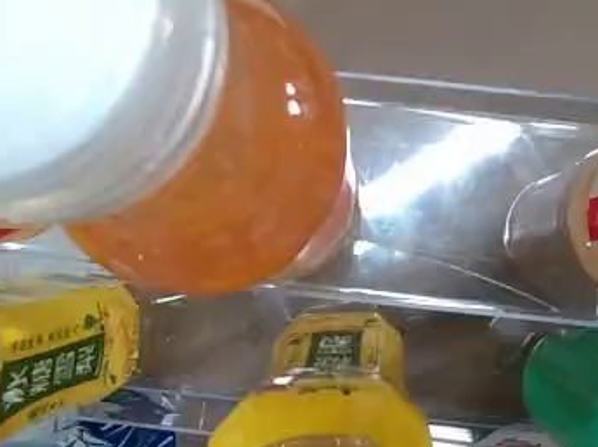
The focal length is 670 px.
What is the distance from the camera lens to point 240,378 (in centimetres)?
38.7

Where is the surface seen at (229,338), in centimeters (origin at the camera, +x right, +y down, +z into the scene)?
(-3.9, 6.7, 38.7)

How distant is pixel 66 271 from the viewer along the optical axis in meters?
0.32

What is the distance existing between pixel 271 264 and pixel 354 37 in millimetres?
342

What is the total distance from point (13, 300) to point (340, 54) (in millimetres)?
271

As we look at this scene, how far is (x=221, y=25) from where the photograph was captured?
0.243ft

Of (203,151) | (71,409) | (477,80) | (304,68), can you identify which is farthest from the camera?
(477,80)

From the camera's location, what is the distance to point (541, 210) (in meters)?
0.24

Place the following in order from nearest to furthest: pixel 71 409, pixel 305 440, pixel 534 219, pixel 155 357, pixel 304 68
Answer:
pixel 304 68, pixel 305 440, pixel 534 219, pixel 71 409, pixel 155 357

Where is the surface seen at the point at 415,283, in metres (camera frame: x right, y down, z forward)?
(0.044, 0.023, 0.252)

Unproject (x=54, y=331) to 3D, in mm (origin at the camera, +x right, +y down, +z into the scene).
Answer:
(-92, 42, 260)

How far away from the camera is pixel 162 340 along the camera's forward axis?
15.29 inches

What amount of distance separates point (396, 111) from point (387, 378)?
0.313 ft

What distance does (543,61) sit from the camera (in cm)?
43.5

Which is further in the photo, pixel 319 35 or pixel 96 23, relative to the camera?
pixel 319 35

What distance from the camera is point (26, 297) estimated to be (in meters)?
0.27

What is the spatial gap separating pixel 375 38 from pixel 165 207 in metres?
0.37

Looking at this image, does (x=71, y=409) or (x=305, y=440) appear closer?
(x=305, y=440)

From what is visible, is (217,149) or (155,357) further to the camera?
(155,357)

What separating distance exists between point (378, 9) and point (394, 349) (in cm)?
25.7

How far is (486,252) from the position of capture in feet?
0.81

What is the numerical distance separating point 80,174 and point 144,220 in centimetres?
3.8

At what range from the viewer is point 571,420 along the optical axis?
0.823ft
